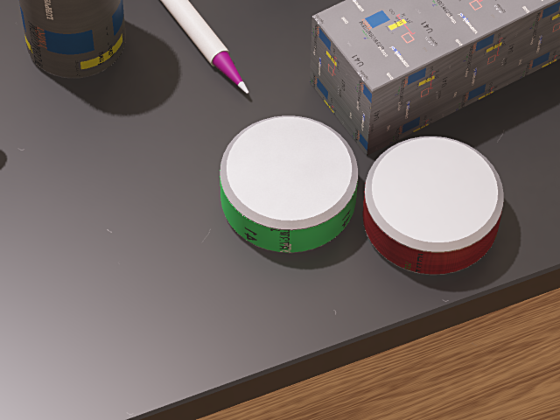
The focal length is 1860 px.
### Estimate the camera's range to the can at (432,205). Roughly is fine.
Around 44 inches.

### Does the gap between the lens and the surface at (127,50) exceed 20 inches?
Yes.

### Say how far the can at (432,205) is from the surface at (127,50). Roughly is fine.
Around 10 inches.

